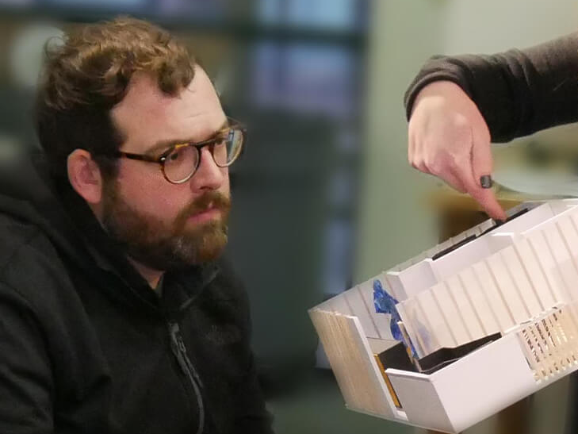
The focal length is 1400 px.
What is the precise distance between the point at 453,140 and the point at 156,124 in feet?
1.07

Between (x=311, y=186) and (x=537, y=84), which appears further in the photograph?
(x=311, y=186)

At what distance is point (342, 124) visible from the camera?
2655 millimetres

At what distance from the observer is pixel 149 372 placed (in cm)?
158

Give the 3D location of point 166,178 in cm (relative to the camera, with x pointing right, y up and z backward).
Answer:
(-14, 4, -155)

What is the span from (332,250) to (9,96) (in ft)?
2.30

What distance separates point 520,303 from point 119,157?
47 cm

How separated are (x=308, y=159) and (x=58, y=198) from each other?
1154mm

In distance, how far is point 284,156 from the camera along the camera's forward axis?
2716mm

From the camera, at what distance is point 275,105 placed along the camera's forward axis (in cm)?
271

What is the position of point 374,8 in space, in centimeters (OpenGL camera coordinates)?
(16, 39, -260)

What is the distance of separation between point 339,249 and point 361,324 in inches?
47.6

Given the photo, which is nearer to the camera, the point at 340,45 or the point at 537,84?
the point at 537,84

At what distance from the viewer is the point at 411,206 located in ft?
8.59

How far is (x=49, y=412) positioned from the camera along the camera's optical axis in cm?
146

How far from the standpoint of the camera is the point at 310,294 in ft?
8.90

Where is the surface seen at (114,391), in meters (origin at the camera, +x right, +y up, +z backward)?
(-0.19, -0.19, -1.55)

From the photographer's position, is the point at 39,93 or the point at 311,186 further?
the point at 311,186

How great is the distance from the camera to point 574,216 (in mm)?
1413

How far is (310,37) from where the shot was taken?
266 cm

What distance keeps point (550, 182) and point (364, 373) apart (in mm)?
904
